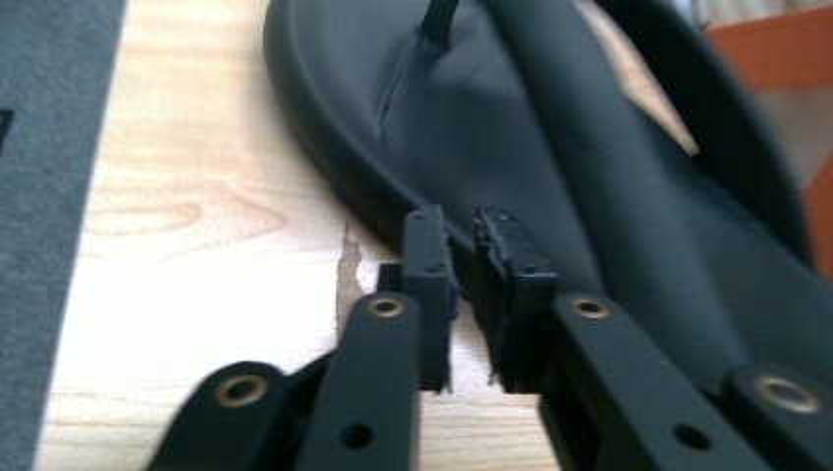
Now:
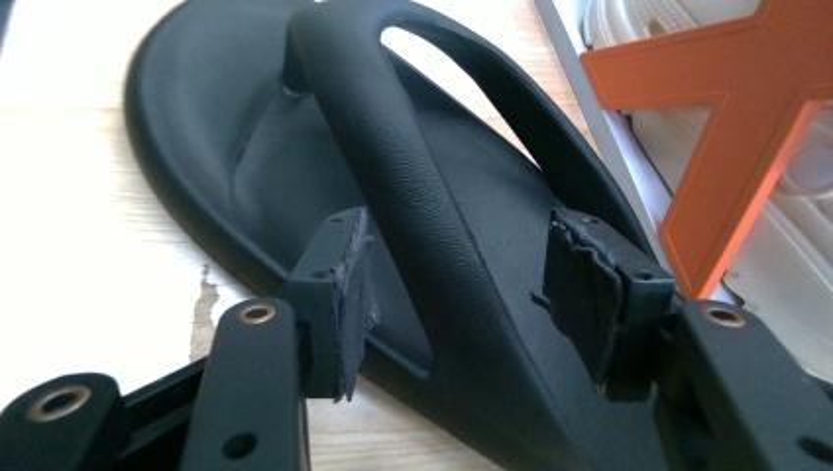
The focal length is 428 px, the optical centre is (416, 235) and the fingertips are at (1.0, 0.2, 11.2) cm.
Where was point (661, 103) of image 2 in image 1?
[796, 84]
